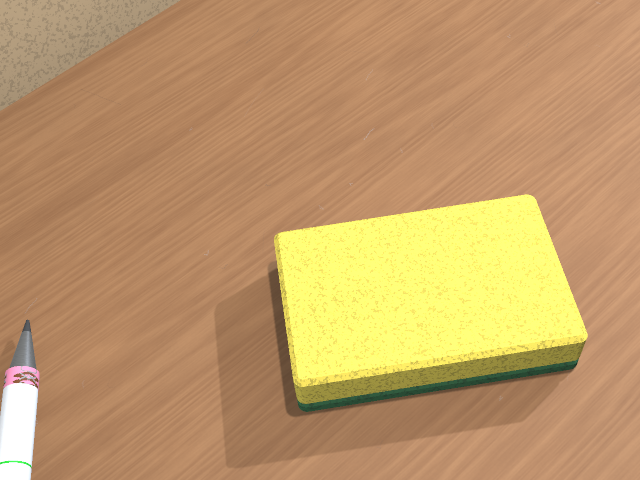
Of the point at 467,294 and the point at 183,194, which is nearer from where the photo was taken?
the point at 467,294

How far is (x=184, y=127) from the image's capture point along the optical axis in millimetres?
416

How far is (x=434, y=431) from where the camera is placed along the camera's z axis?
0.31 metres

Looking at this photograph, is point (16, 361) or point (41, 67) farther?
point (41, 67)

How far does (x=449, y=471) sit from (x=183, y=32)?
0.28 meters

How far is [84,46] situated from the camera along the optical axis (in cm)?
44.6

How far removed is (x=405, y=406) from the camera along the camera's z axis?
1.051 feet

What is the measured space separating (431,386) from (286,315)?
2.41 inches

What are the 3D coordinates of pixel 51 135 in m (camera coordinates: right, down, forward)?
(-0.133, -0.052, 0.418)

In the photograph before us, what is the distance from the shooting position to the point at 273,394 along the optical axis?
12.86 inches

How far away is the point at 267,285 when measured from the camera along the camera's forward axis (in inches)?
14.06

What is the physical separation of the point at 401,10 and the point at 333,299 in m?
0.20

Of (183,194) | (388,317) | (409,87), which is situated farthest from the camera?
(409,87)

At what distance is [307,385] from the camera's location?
0.996ft

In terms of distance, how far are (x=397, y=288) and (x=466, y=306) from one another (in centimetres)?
2.7

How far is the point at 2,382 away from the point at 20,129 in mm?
143

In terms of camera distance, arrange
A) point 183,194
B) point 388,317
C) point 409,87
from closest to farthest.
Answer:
point 388,317 < point 183,194 < point 409,87

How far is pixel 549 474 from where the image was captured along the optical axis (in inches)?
11.86

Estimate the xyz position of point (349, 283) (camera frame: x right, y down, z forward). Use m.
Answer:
(0.011, 0.017, 0.326)

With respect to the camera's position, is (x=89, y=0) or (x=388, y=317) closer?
(x=388, y=317)

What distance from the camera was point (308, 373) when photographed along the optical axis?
0.30 meters

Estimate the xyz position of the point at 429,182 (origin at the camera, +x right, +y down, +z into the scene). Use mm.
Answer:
(50, -26, 385)

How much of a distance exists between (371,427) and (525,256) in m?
0.09
